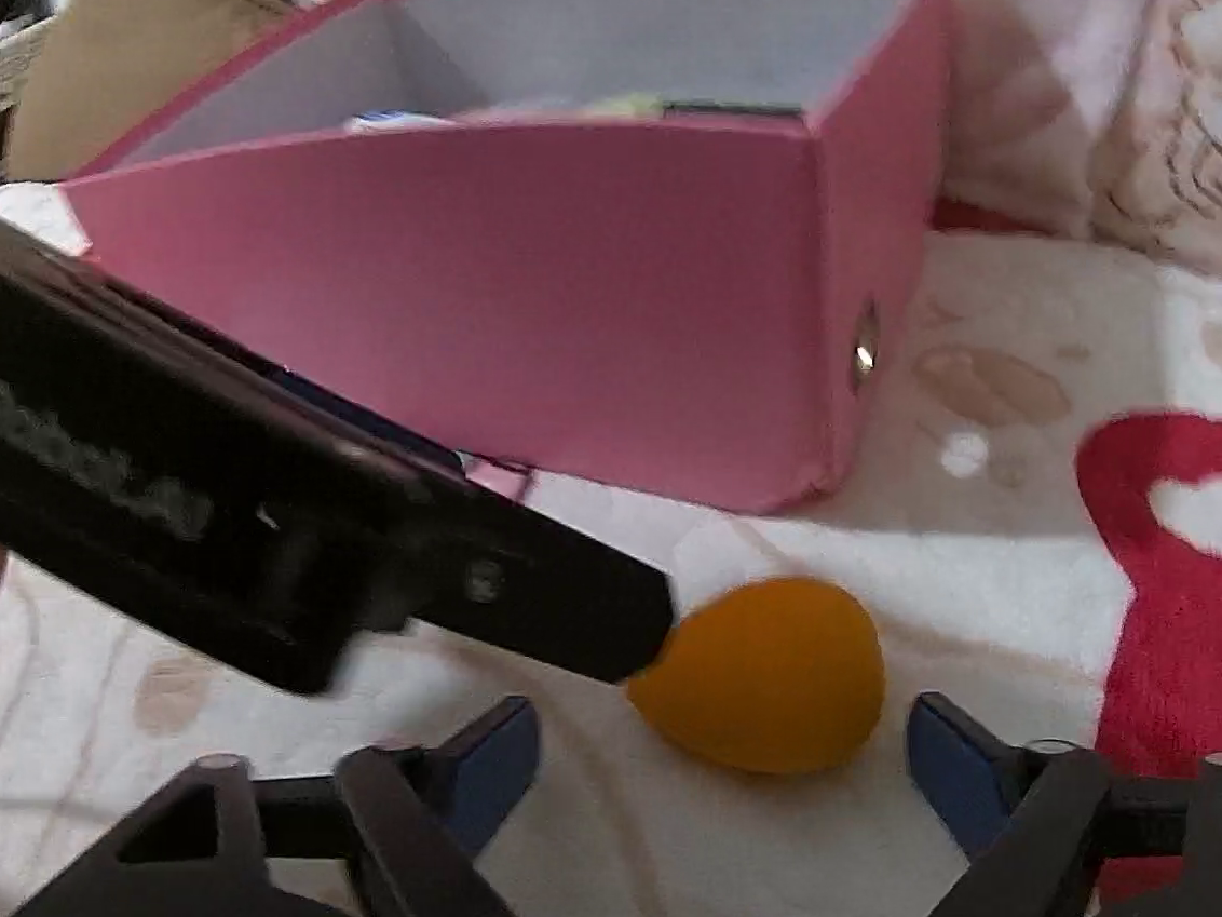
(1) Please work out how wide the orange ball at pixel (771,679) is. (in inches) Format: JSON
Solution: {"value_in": 1.6}
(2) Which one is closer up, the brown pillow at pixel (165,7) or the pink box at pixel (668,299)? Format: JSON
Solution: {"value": "pink box"}
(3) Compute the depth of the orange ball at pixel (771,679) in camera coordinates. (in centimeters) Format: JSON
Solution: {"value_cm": 14.7}
